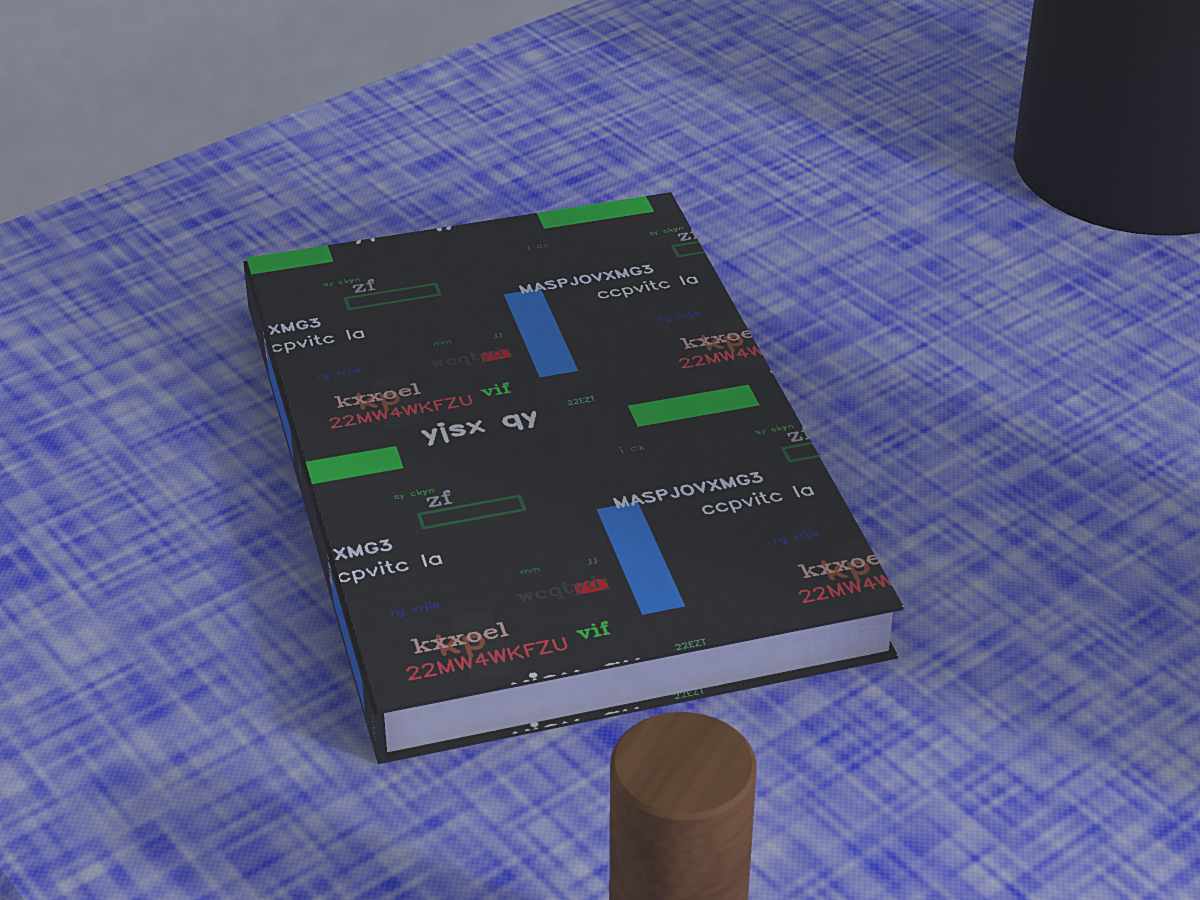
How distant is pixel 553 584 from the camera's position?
20.14 inches

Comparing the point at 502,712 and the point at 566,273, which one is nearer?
the point at 502,712

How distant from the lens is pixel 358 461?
0.544 metres

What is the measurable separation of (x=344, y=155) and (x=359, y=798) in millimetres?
253

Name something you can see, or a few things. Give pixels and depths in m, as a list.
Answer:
- book [554,476]: 0.540 m

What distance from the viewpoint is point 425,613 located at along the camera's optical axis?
50.4cm

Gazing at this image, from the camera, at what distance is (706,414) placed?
55.9cm

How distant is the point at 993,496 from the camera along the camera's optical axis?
56.0cm

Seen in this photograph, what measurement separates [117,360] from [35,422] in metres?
0.031

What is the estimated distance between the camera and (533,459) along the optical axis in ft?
1.789

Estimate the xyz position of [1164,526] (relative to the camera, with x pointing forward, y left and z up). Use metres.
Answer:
(0.551, -0.135, -0.018)

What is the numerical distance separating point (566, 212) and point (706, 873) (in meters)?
0.268

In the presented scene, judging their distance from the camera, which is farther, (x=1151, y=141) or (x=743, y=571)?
(x=1151, y=141)

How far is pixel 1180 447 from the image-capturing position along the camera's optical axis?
1.884ft

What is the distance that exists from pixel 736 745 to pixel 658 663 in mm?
99

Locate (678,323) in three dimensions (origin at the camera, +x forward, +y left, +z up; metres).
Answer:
(0.587, -0.020, 0.032)

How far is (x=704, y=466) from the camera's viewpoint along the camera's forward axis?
1.783 feet

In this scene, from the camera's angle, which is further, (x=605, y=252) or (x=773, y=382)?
(x=605, y=252)
